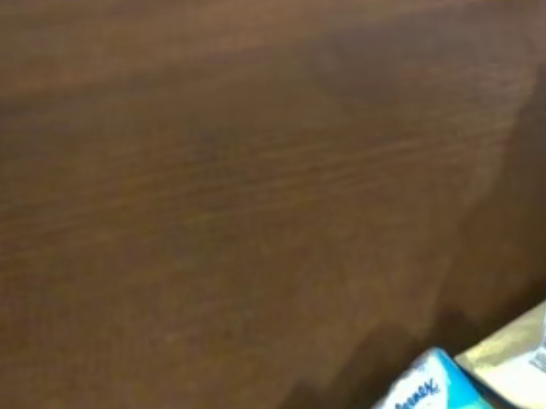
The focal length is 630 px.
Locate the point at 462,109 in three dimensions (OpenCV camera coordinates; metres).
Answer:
(0.117, -0.059, 0.375)

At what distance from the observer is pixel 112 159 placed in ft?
1.271

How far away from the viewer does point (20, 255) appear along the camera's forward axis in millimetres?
375

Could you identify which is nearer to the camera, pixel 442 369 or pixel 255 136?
pixel 442 369

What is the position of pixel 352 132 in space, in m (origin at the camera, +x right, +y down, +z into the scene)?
(0.048, -0.044, 0.378)

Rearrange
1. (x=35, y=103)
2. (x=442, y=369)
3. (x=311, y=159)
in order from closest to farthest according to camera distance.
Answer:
(x=442, y=369) < (x=311, y=159) < (x=35, y=103)

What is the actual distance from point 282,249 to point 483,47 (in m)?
0.181

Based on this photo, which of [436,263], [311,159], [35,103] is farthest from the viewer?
[35,103]

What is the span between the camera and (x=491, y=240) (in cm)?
34.9

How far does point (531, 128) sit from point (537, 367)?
0.511 ft

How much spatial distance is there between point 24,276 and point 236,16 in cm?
19.6

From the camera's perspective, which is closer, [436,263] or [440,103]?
[436,263]

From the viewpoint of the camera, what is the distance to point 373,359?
336 mm

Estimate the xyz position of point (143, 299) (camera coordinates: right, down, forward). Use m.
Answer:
(-0.068, 0.052, 0.360)

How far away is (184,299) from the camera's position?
358mm

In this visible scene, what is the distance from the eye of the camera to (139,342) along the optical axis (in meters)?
0.353

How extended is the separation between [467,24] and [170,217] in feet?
0.724

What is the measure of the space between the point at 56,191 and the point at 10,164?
0.032 m

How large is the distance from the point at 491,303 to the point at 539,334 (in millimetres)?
46

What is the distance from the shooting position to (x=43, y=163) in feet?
1.283

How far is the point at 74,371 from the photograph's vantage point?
1.157 ft

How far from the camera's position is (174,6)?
415 mm

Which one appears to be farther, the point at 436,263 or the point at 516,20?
the point at 516,20
